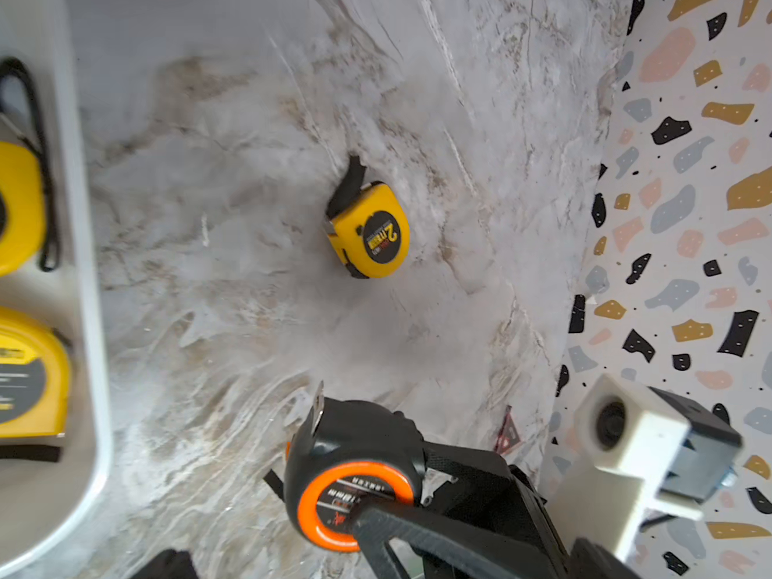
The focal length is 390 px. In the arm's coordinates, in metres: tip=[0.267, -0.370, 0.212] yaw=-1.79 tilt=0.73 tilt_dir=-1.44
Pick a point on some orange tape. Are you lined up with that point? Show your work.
Orange tape: at (347, 459)
Going straight down, the gripper lands at: (176, 372)
Error right in the picture ~ 0.020 m
Error up in the picture ~ 0.003 m
Picture right, in the arm's axes = (cos(yaw), sin(yaw)) = (cos(-1.79), sin(-1.79)) = (-0.217, -0.976)
Picture up, in the arm's axes = (-sin(yaw), cos(yaw)) = (0.976, -0.217)
Move = error right * picture right + error up * picture up = 0.020 * (-0.217, -0.976) + 0.003 * (0.976, -0.217) = (-0.001, -0.020) m
New position = tip + move = (0.267, -0.370) + (-0.001, -0.020) = (0.266, -0.390) m
Distance to move = sqrt((-0.001)**2 + (-0.020)**2) = 0.02002 m
Lined up (within 0.02 m)? 0.02002 >= 0.02, so no
